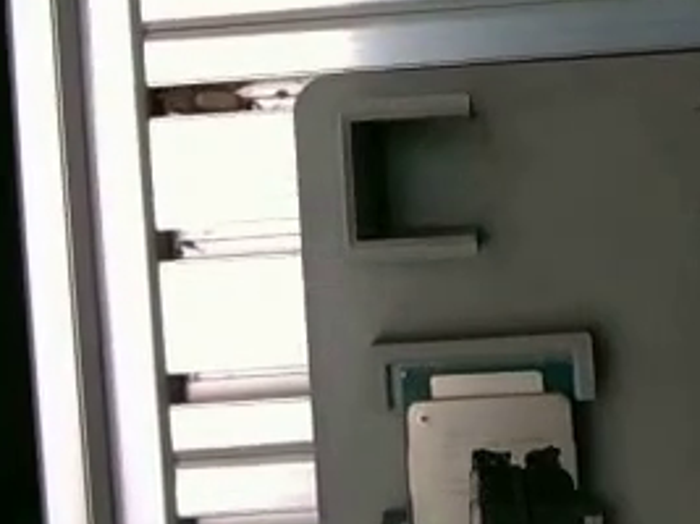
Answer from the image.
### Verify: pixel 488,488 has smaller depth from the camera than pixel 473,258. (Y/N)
Y

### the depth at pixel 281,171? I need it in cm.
It's 29.0 cm away.

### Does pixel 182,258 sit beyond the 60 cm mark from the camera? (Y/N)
N

